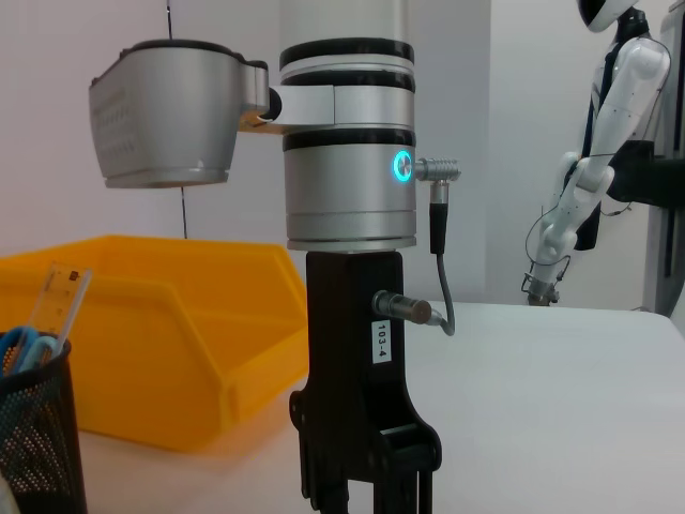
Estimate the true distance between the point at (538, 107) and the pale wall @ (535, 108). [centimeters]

Between the point at (538, 107) and the pale wall @ (535, 108), the distance is 1.1 cm.

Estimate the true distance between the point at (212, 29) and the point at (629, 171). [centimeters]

Between the point at (212, 29) and the point at (629, 171), the distance is 153.9 cm.

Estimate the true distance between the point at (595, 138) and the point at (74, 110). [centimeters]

Between the point at (595, 138) and the point at (74, 110), the distance is 155.8 cm.

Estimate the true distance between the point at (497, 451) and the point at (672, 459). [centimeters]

Between the point at (497, 451) and the point at (672, 459), the distance is 10.6 cm.

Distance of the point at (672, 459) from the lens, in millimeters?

Measured from the camera, the point at (672, 459) is 409 mm away.

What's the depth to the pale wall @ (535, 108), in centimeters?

Seen from the camera, the pale wall @ (535, 108) lies at a depth of 221.4 cm.

